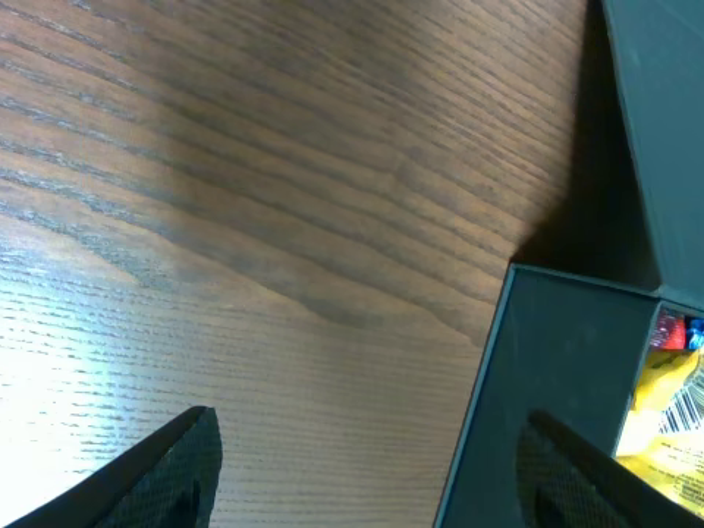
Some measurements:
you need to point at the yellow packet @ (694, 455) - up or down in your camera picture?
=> Go down to aim at the yellow packet @ (694, 455).
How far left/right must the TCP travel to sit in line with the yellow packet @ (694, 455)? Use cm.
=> Should be 15.2 cm to the right.
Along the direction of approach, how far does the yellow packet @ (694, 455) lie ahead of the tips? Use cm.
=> Something like 8.6 cm.
